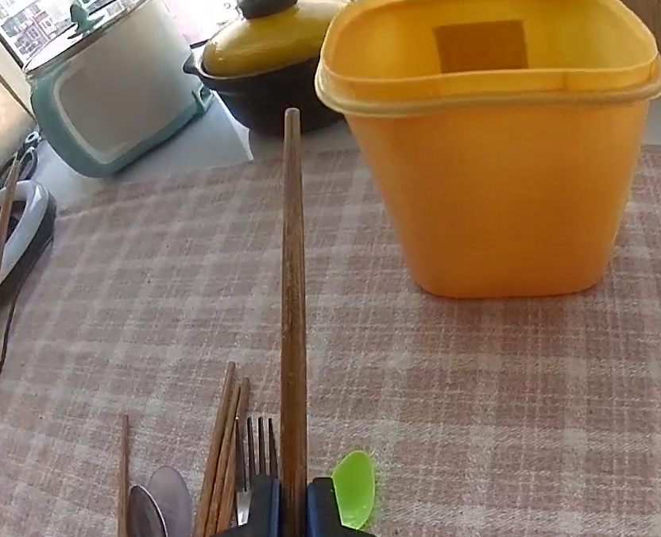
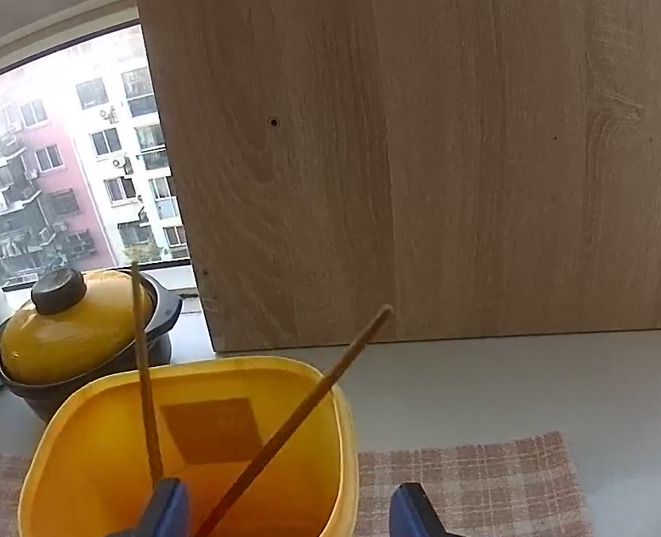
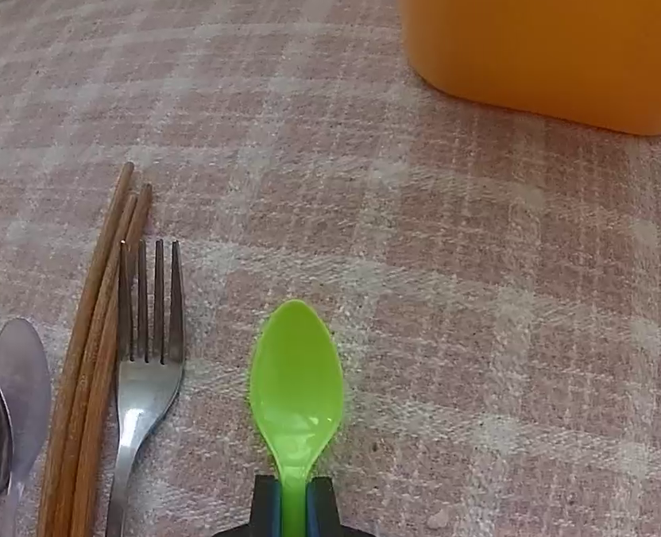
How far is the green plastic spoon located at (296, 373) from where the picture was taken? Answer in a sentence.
From where the picture was taken, the green plastic spoon located at (296, 373) is about 124 millimetres away.
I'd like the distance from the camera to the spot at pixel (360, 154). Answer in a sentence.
The z-distance from the camera to the spot at pixel (360, 154) is 170 millimetres.
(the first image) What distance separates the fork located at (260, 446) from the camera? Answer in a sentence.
The distance between the camera and the fork located at (260, 446) comes out to 239 millimetres.
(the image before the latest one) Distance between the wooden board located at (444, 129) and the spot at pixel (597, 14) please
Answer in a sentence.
distance from the wooden board located at (444, 129) to the spot at pixel (597, 14) is roughly 173 millimetres
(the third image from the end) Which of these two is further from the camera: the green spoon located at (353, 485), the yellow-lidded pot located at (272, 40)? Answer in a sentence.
Given the green spoon located at (353, 485) and the yellow-lidded pot located at (272, 40), the farther one from the lens is the yellow-lidded pot.
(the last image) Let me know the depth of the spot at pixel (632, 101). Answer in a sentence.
The spot at pixel (632, 101) sits 146 millimetres from the camera.
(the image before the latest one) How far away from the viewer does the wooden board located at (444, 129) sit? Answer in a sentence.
From the lens, the wooden board located at (444, 129) is about 365 millimetres away.
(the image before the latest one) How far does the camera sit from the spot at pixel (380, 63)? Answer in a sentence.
The z-distance from the camera to the spot at pixel (380, 63) is 345 millimetres.
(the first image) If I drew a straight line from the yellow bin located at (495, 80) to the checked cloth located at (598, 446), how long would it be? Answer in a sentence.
The vector from the yellow bin located at (495, 80) to the checked cloth located at (598, 446) has a length of 166 millimetres.
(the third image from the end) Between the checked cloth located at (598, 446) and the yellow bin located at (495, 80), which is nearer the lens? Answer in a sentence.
For the yellow bin located at (495, 80) versus the checked cloth located at (598, 446), closer to the camera is the yellow bin.
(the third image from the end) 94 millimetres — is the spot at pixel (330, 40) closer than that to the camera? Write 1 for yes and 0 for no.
0
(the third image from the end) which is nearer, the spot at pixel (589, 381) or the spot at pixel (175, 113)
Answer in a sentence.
Looking at the spot at pixel (589, 381) and the spot at pixel (175, 113), what sits nearer the lens is the spot at pixel (589, 381).
